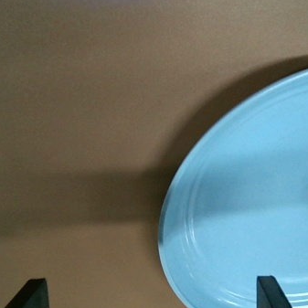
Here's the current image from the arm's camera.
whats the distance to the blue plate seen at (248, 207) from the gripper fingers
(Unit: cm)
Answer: around 7.7cm
